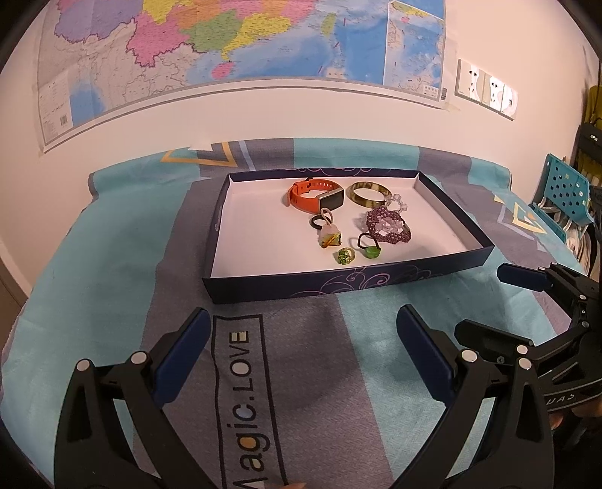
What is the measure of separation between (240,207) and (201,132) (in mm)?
192

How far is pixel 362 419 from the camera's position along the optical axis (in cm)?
11.2

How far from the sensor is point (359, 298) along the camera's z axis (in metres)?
0.187

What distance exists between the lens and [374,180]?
1.080 ft

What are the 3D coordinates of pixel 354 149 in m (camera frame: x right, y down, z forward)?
(0.093, -0.170, 0.388)

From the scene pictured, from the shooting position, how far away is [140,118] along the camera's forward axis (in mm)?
297

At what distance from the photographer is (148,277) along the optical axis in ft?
0.626

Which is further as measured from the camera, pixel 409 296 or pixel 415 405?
pixel 409 296

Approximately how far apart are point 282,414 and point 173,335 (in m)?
0.089

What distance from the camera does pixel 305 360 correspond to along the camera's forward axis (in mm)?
146

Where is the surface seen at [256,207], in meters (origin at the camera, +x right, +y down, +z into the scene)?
(-0.058, -0.045, 0.281)

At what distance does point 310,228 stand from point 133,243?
0.217m

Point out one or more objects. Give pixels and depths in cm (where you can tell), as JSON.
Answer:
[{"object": "orange smartwatch", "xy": [314, 193]}, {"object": "shallow dark blue box", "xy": [301, 289], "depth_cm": 17.9}, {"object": "green ring", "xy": [345, 257]}, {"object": "map", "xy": [225, 45]}, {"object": "purple bead bracelet", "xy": [376, 218]}, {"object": "mottled bangle", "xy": [369, 184]}]

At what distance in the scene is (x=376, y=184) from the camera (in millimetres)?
324

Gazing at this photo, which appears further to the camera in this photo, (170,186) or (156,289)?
(170,186)

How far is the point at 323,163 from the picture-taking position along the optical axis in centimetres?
39.3

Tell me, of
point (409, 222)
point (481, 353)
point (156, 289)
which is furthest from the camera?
point (409, 222)

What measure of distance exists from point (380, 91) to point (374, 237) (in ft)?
0.950
